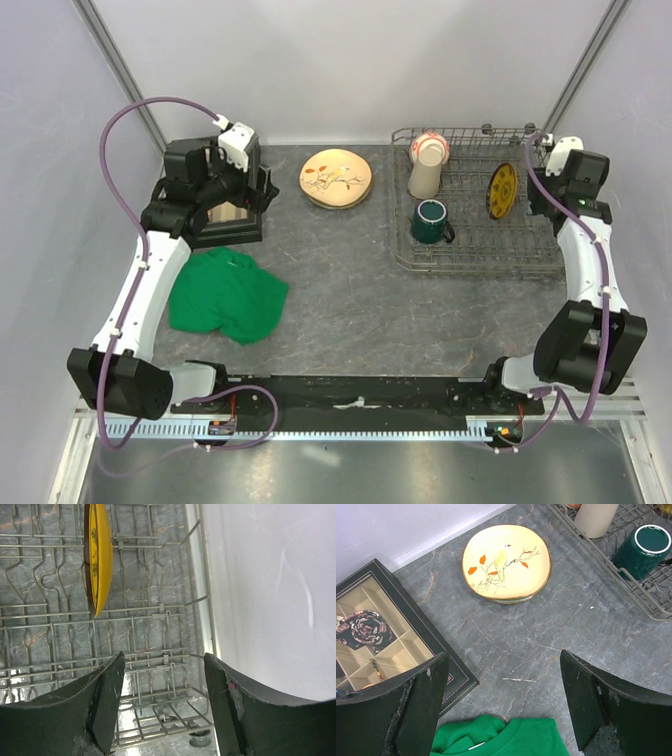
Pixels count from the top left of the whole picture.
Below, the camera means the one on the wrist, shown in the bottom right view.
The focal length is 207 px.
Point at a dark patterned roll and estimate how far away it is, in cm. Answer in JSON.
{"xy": [362, 627], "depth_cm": 39.7}
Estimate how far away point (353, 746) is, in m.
0.061
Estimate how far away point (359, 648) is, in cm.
39.3
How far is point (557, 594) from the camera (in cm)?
47.9
